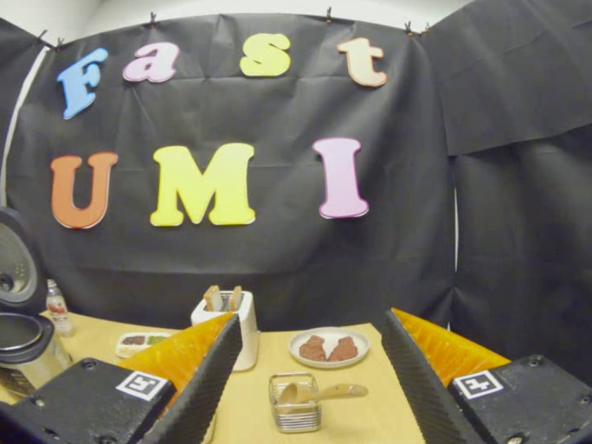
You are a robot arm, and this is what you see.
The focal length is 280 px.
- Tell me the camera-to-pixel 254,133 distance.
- approx. 0.930 m
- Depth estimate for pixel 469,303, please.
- approx. 0.856 m
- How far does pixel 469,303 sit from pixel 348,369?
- approx. 0.614 m
